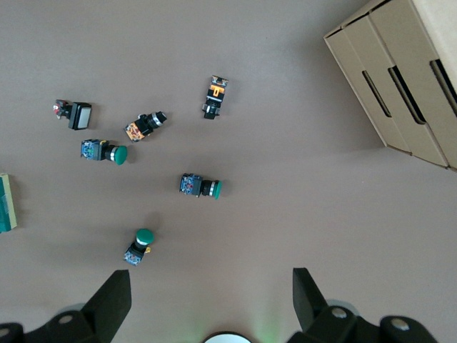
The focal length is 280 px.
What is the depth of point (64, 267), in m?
0.63
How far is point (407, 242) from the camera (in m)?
0.60
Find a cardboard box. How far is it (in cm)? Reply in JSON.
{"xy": [8, 223], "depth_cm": 57.5}
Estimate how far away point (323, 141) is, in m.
0.54
